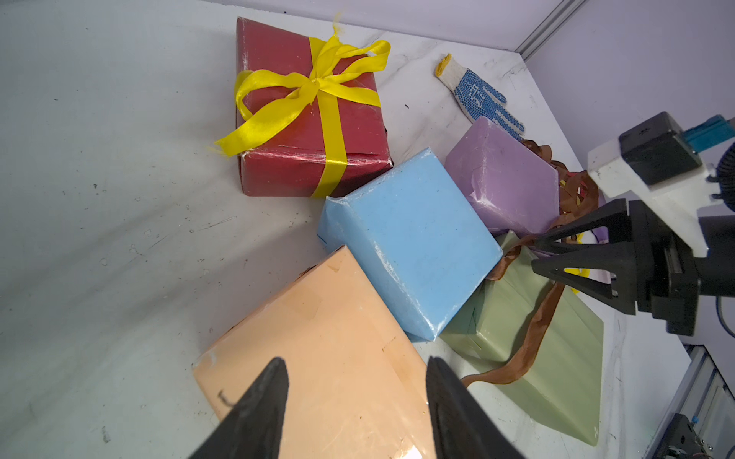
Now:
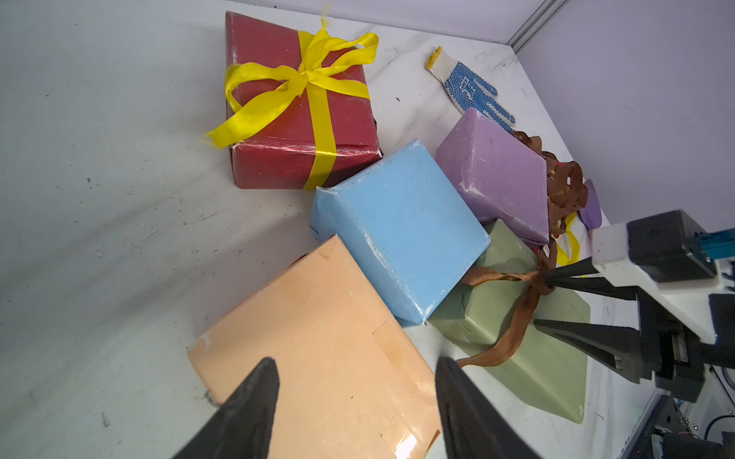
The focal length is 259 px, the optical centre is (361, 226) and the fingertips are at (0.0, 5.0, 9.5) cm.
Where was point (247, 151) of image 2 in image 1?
[257, 160]
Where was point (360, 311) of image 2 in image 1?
[370, 327]
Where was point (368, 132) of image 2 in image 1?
[378, 141]
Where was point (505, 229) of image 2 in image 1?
[517, 241]
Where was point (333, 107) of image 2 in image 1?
[344, 115]
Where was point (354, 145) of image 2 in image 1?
[364, 154]
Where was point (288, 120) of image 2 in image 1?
[298, 128]
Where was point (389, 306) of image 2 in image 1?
[399, 322]
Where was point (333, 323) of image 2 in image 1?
[342, 338]
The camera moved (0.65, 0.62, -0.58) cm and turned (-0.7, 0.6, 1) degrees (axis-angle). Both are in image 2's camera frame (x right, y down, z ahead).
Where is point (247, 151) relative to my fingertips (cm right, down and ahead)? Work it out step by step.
Match in image 1: (257, 160)
Lens distortion: small
With the camera's turn undone = (257, 160) rotated by (0.7, -0.6, -1) degrees = (252, 158)
Disparity in y = 158 − 151 = 7 px, too small to triangulate
Depth by eye ≈ 20.6 cm
Right of the camera ≈ -9.1 cm
Down from the camera ≈ -5.6 cm
Offset = (right, down, depth) − fingertips = (-9.1, -5.6, 20.6) − (0.0, 5.0, 9.5) = (-9.1, -10.6, 11.1) cm
Between the fingers? no
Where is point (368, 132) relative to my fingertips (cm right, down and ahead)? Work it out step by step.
Match in image 1: (378, 141)
Lens distortion: small
With the camera's turn undone = (378, 141) rotated by (0.7, -0.6, -1) degrees = (374, 137)
Disparity in x = 374 − 368 = 6 px, too small to triangulate
Depth by eye ≈ 25.4 cm
Right of the camera ≈ 0.6 cm
Down from the camera ≈ -8.6 cm
Offset = (right, down, depth) − fingertips = (0.6, -8.6, 25.4) − (0.0, 5.0, 9.5) = (0.6, -13.6, 15.9) cm
Between the fingers? no
